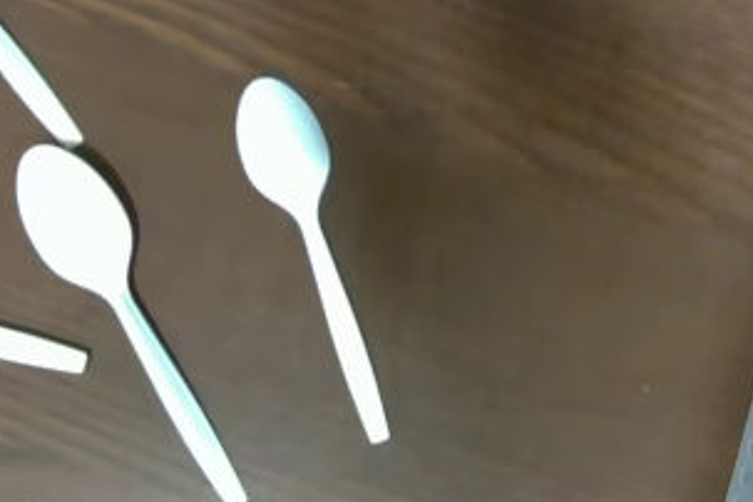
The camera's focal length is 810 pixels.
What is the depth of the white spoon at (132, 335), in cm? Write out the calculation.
True span ≈ 14.8 cm
Opposite edges: (39, 147), (196, 463)
Span in pixels = √((196 - 39)² + (463 - 147)²) = 353 px
Depth = focal length · true span / span in pixels = 810 · 14.8 / 353 = 34.0 cm
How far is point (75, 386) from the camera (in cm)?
33.1
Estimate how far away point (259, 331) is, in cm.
34.4
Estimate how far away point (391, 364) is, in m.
0.35
